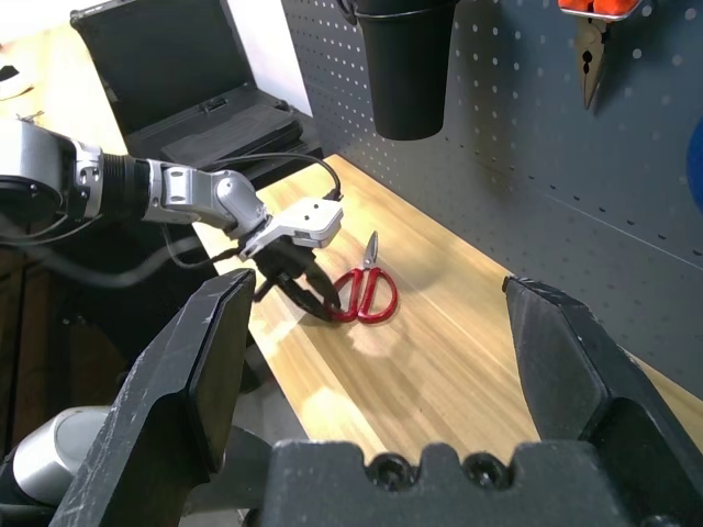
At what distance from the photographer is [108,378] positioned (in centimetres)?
133.5

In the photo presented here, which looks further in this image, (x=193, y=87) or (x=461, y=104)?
(x=193, y=87)

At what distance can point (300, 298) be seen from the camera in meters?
0.479

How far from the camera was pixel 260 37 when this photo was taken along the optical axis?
127.3cm

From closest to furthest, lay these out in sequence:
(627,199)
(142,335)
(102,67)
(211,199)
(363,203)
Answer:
(627,199) → (211,199) → (363,203) → (142,335) → (102,67)

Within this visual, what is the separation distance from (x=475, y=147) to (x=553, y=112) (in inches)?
4.34

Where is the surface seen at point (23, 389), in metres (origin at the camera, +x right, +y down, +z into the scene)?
(-1.000, 0.390, 1.355)

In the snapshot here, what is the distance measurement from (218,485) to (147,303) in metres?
0.624

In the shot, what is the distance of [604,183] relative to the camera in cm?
33.7

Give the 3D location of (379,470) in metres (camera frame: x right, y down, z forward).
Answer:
(0.005, 0.028, 0.059)

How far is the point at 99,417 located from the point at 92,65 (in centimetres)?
124.7

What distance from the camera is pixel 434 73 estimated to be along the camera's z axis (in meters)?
0.340

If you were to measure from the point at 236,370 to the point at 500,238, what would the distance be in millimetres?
440

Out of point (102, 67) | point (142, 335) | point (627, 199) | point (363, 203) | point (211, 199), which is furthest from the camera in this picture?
point (102, 67)

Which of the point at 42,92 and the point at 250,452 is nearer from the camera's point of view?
the point at 250,452

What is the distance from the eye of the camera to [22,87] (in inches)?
47.72

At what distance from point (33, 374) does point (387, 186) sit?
137.2cm

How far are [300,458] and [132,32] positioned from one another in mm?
1600

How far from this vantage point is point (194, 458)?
8.7 centimetres

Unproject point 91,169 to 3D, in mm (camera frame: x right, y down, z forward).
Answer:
(-212, -80, 366)

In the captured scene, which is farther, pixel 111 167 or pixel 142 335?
pixel 142 335

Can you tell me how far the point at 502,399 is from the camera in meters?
0.392

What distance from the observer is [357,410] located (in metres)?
0.414
